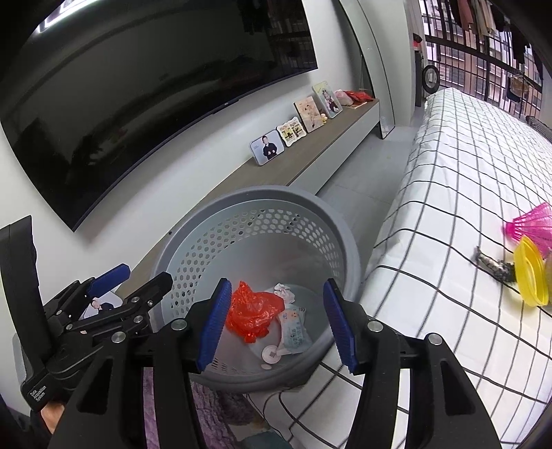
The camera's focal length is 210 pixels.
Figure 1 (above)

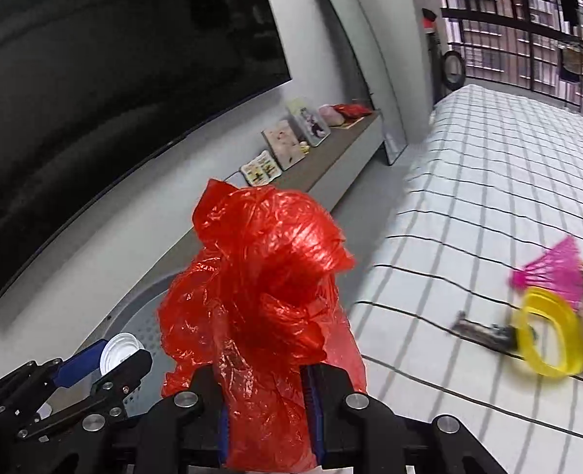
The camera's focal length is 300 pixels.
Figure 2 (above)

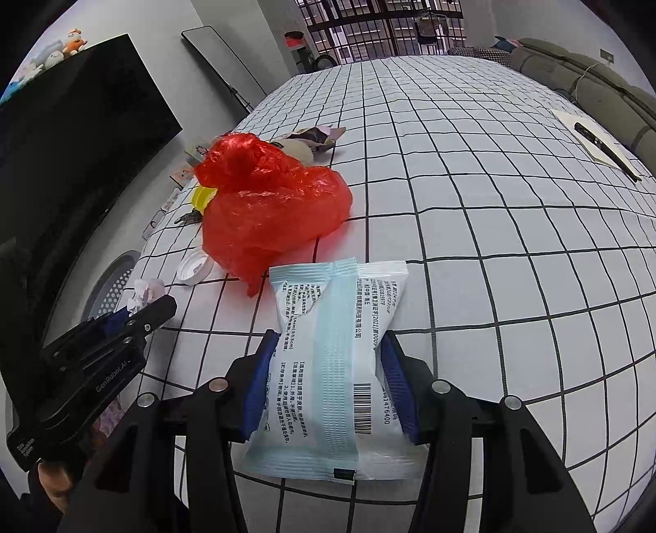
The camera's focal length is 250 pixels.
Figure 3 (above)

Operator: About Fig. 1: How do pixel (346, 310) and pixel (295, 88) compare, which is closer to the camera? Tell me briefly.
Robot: Pixel (346, 310), I think.
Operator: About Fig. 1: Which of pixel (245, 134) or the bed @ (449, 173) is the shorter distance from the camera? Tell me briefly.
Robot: The bed @ (449, 173), by the look of it.
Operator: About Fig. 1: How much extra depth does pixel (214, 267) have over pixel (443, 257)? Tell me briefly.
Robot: It's 8.4in farther away.
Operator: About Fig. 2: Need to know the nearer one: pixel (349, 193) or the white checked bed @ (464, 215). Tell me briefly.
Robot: The white checked bed @ (464, 215).
